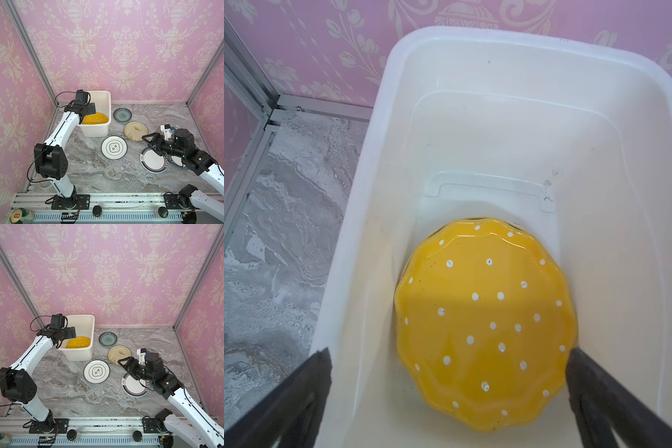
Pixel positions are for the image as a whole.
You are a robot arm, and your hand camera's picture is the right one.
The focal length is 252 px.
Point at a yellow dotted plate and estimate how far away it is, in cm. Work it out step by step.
Pixel: (484, 326)
Edge pixels: (396, 331), (576, 318)
Span in the image = sqrt((576 - 396)^2 + (331 - 318)^2) = 180 px
Actual span: about 16.7 cm
Depth = focal length * actual span / span in the image = 252 * 16.7 / 180 = 23.4 cm
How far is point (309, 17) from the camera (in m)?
0.301
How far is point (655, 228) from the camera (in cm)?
19.0
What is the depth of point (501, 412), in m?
0.212
